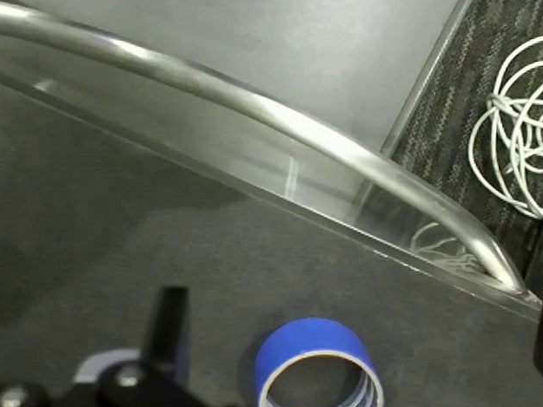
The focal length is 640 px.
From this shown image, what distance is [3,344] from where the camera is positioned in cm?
44.1

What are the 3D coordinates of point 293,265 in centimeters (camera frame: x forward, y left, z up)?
(44.9, -1.5, -4.4)

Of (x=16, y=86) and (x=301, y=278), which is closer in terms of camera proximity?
(x=16, y=86)

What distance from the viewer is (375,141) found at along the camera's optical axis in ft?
4.409

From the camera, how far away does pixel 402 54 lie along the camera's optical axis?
1307mm

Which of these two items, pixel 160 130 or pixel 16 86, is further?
pixel 160 130

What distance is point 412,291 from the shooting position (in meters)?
0.459

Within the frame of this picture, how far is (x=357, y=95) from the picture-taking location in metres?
1.322

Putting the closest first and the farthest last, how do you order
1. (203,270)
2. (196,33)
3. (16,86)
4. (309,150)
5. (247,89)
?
(16,86), (203,270), (247,89), (309,150), (196,33)

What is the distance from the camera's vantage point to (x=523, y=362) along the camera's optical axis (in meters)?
0.479

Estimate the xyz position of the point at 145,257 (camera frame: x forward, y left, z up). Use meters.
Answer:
(0.437, 0.087, -0.038)

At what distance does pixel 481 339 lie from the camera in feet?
1.550

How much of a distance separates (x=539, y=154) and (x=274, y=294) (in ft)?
3.511

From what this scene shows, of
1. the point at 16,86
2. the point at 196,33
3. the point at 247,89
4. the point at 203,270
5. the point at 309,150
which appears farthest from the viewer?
the point at 196,33

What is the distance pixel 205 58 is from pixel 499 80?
59.5cm

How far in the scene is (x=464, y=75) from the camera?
1319 millimetres

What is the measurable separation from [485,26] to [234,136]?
3.106 ft

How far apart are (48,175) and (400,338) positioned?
0.274m

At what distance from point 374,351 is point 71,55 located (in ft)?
1.059

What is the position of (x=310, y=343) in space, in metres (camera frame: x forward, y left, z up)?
(0.424, -0.026, -0.094)

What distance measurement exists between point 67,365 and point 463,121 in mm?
1079

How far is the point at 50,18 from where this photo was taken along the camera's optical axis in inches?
19.02

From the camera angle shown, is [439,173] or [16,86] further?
[439,173]
